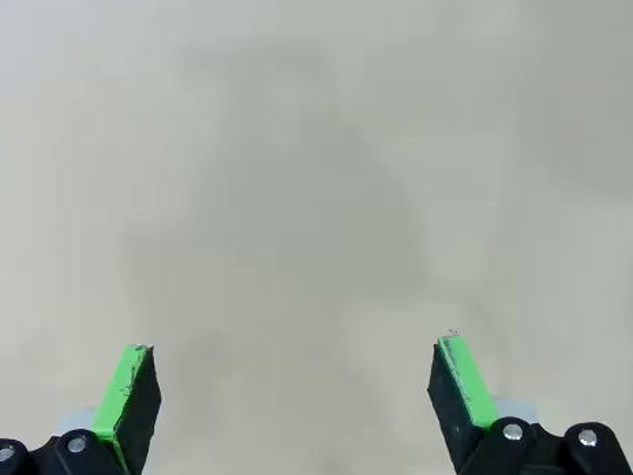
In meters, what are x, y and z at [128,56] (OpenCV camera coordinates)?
(-0.112, -0.108, 0.269)

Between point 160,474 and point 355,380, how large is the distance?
0.123m

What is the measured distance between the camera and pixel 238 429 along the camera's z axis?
0.817ft

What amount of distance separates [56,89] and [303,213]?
0.176m

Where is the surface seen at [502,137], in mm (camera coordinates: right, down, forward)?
(102, -54, 253)

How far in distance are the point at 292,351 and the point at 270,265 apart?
46mm

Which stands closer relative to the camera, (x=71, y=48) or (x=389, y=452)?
(x=389, y=452)

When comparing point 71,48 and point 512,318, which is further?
point 71,48

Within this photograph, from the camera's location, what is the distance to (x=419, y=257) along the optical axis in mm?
251

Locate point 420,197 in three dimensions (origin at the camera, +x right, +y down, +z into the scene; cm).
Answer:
(5.4, -2.1, 25.3)

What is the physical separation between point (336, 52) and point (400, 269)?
0.123 m

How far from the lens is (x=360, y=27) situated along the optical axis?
0.860ft

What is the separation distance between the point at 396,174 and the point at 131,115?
15.3 centimetres

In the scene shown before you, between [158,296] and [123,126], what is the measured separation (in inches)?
3.94

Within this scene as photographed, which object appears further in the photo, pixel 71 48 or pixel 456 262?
pixel 71 48

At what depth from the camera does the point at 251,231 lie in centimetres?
25.7

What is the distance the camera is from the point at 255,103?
26.2 cm

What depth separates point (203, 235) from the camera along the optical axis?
0.847 ft

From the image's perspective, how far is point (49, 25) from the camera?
0.903 feet

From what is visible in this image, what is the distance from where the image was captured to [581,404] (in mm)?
238

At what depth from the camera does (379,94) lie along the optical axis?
25.8 cm
